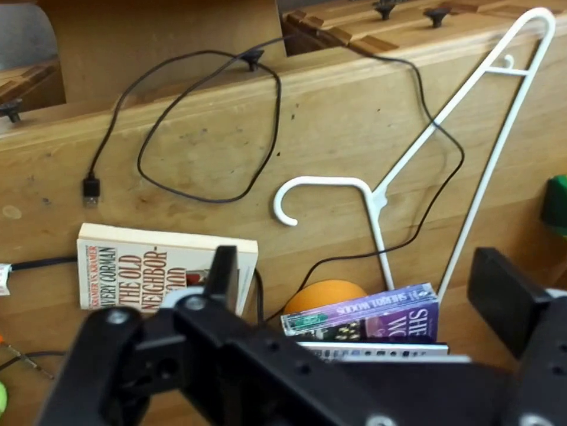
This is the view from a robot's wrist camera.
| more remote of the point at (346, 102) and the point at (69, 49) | the point at (69, 49) |
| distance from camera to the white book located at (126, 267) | 17.3 in |
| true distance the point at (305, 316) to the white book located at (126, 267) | 7.6 in |
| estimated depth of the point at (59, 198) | 16.5 in |
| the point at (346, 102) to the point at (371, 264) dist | 8.0 in |
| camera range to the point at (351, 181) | 18.1 in |
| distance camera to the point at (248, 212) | 18.2 in |
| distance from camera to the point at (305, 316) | 18.3 in |
